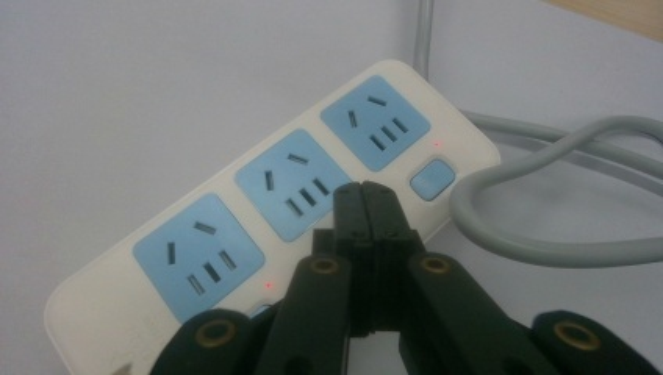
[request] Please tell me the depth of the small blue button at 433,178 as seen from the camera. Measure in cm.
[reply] 13.0 cm
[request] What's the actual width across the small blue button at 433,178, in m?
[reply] 0.011 m
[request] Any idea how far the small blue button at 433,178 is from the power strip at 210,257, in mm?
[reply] 86 mm
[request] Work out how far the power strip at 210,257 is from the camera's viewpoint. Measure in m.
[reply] 0.115 m
